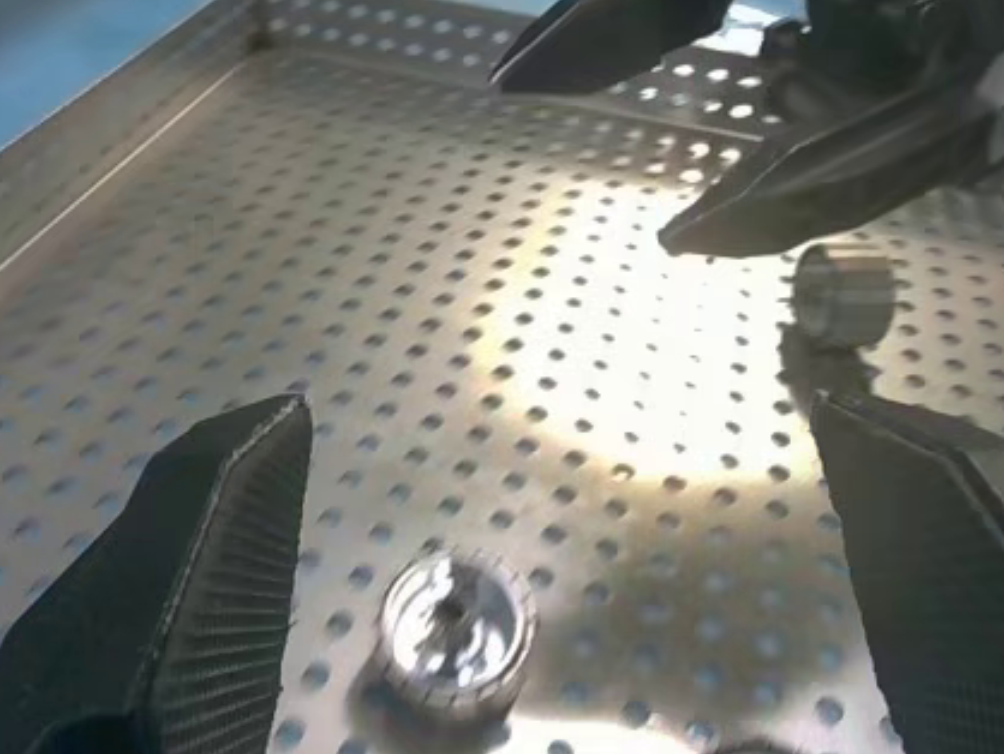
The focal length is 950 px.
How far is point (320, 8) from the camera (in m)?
0.484
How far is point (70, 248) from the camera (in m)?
0.351
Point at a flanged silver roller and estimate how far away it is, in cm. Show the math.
Position in the image: (455, 618)
Endpoints: (456, 553), (456, 721)
Size in pixels = 721 - 553 = 168 px
True size: about 3.8 cm
Depth = focal length * true size / size in pixels = 950 * 3.8 / 168 = 21.5 cm
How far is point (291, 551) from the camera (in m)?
0.095
